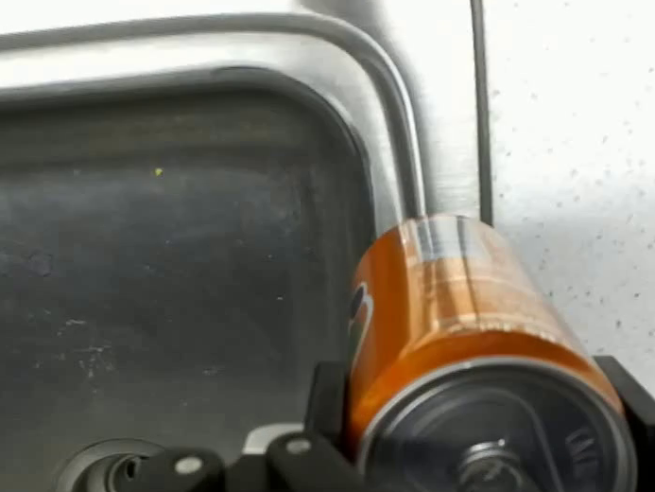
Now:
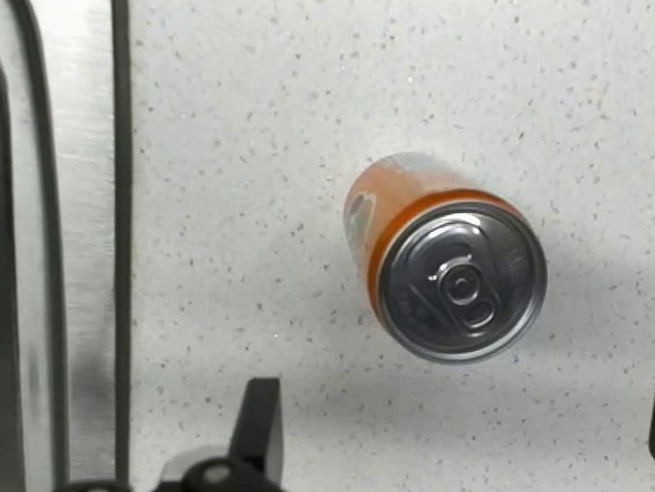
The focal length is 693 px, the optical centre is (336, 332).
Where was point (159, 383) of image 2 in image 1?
hidden
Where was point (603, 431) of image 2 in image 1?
out of view
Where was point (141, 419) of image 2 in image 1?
hidden
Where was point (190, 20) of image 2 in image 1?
[544, 60]
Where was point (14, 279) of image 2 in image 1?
hidden
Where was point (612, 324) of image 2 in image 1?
out of view
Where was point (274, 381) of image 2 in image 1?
moved
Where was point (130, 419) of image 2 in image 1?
hidden
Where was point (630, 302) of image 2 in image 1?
out of view
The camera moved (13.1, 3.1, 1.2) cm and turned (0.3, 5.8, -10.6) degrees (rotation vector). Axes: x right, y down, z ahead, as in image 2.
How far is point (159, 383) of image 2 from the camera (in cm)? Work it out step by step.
In image 1: hidden, so can't triangulate
Depth ≈ 32.8 cm
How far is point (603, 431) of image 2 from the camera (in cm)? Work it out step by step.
In image 1: out of view, so can't triangulate
Depth ≈ 35.7 cm
